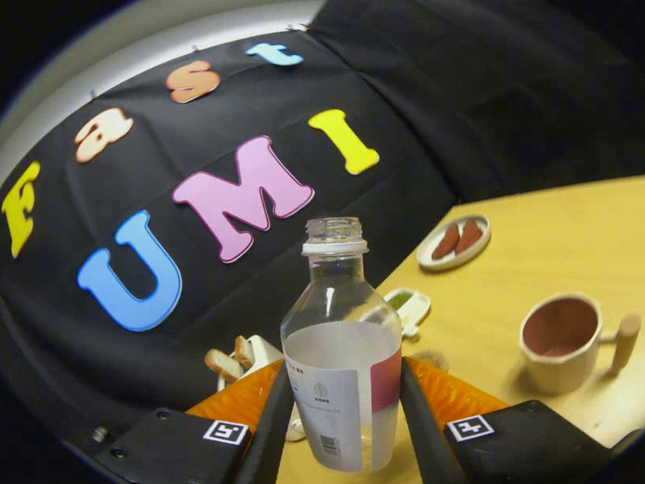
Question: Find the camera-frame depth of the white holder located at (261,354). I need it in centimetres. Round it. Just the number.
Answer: 36

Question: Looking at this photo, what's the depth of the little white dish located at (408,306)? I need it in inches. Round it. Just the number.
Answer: 18

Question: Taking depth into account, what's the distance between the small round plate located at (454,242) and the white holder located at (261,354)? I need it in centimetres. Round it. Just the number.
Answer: 54

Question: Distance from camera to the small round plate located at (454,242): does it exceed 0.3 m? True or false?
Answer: true

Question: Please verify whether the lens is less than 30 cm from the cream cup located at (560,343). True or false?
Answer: true

